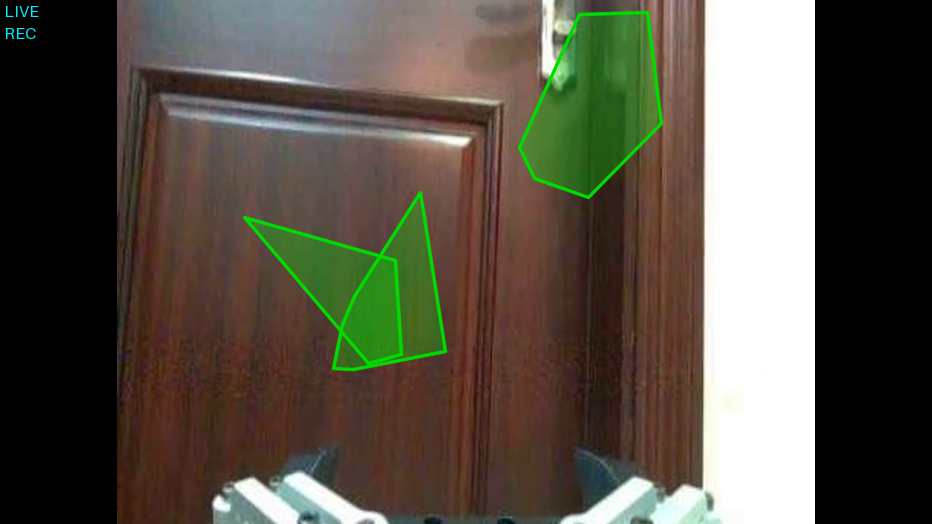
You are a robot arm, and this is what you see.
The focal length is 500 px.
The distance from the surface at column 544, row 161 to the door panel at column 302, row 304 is 12.7 inches.
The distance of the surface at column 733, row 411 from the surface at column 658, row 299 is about 4.7 inches.
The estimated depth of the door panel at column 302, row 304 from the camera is 22.6 inches.
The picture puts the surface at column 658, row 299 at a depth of 19.9 inches.
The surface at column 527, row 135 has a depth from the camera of 24.8 inches.
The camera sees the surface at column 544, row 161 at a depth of 24.8 inches.
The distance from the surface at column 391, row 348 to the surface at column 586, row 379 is 9.1 inches.
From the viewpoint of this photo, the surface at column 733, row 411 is 20.4 inches away.
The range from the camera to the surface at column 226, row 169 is 22.8 inches.
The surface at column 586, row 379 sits 23.2 inches from the camera.
